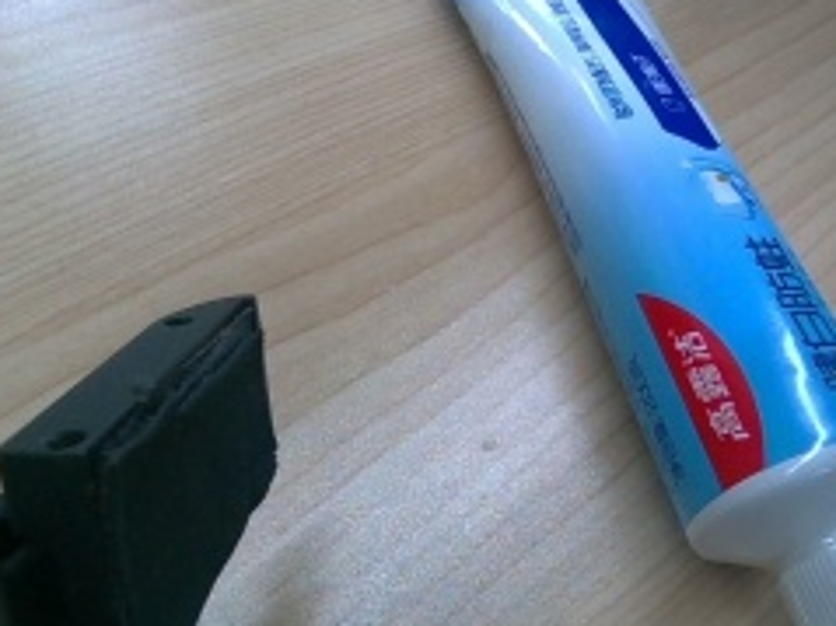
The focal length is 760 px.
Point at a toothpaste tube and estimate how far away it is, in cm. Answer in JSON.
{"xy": [743, 375], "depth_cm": 11.5}
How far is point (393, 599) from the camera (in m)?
0.124
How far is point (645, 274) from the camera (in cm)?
13.1
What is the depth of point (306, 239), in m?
0.160
